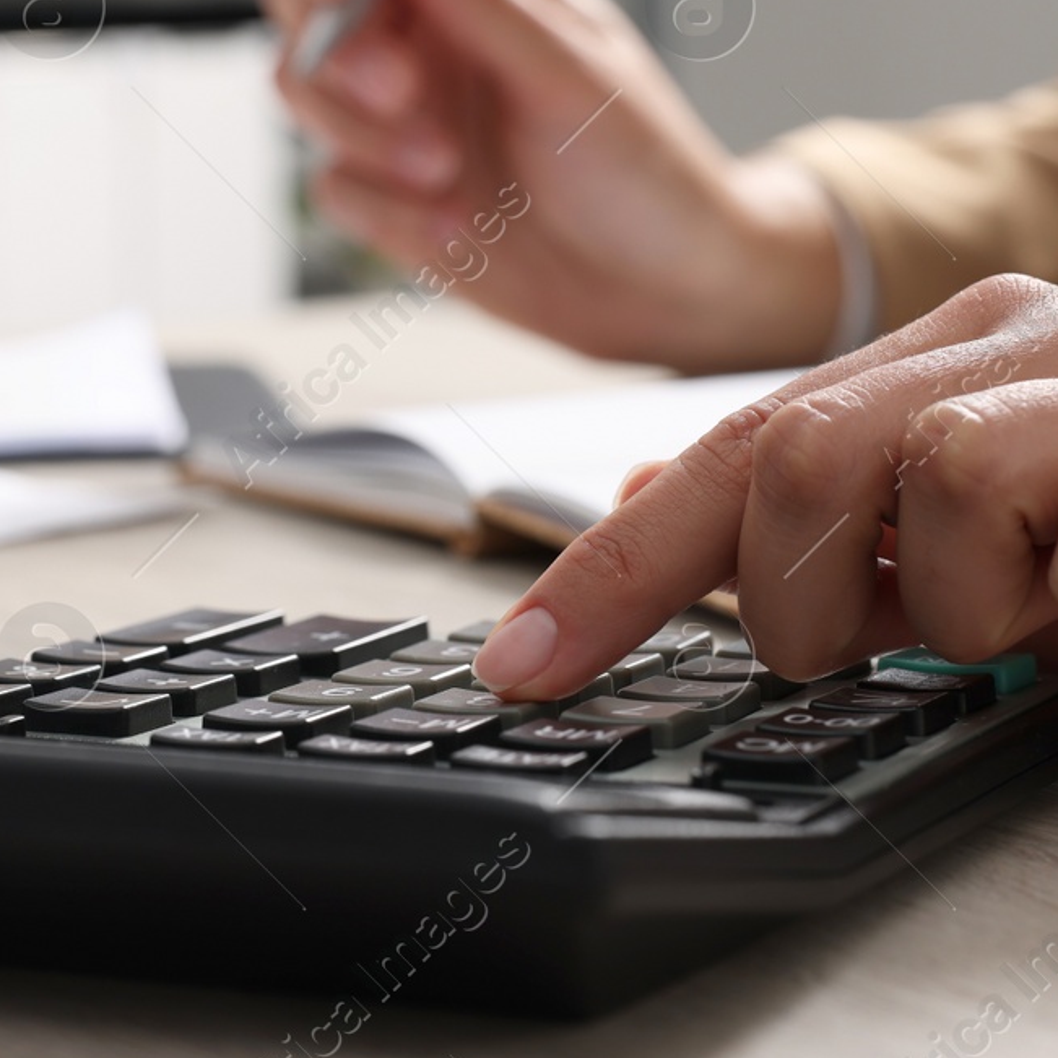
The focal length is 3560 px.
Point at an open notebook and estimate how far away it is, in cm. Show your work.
Position in the image: (483, 457)
Opposite edges: (192, 472), (795, 374)
Apparent size = sqrt((795 - 192)^2 + (472 - 374)^2) = 611 px
True size ≈ 11.8 cm
Distance from the camera = focal length * true size / apparent size = 3560 * 11.8 / 611 = 68.8 cm
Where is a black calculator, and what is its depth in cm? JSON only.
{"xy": [280, 805], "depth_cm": 43.8}
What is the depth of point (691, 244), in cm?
85.4
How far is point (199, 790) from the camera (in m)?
0.44
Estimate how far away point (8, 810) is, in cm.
44.2
